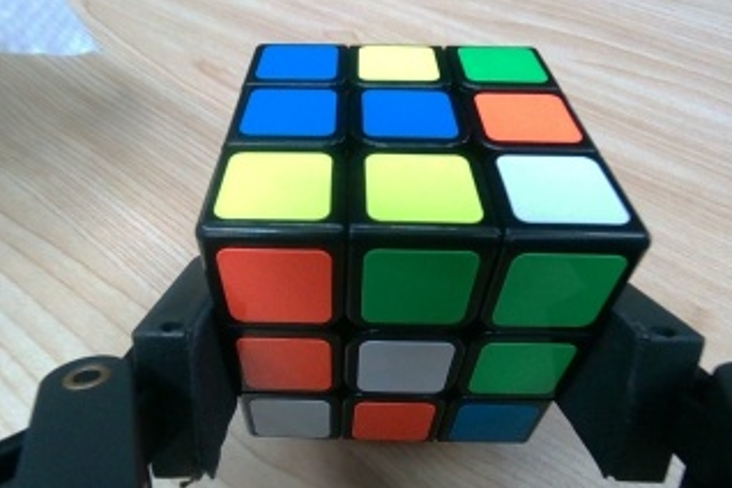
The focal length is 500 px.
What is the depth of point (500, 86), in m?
0.076
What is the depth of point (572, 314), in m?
0.065
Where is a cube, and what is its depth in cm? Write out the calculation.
Position in the image: (415, 235)
Edges: (199, 242), (647, 242)
Size in the image = 647 - 199 = 448 px
True size ≈ 5.1 cm
Depth = focal length · true size / size in the image = 500 · 5.1 / 448 = 5.7 cm
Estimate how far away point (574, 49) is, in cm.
23.0
